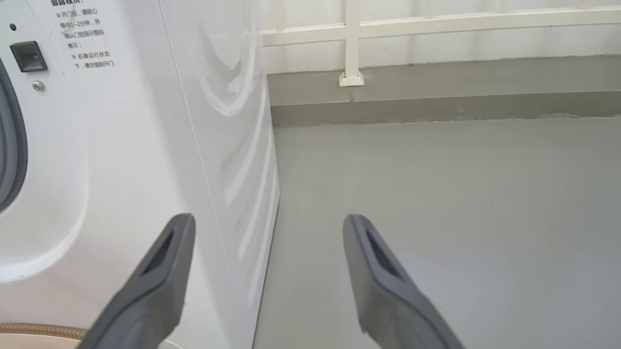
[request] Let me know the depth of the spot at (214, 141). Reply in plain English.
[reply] The estimated depth of the spot at (214, 141) from the camera is 15.2 in.
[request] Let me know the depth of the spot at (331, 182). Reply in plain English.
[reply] The estimated depth of the spot at (331, 182) from the camera is 35.9 in.
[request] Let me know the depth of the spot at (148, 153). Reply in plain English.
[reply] The estimated depth of the spot at (148, 153) from the camera is 10.9 in.
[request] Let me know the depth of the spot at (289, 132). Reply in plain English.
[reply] The estimated depth of the spot at (289, 132) from the camera is 44.9 in.
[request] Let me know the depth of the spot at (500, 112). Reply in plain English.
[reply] The estimated depth of the spot at (500, 112) from the camera is 43.4 in.
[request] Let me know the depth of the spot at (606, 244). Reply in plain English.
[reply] The estimated depth of the spot at (606, 244) from the camera is 28.2 in.
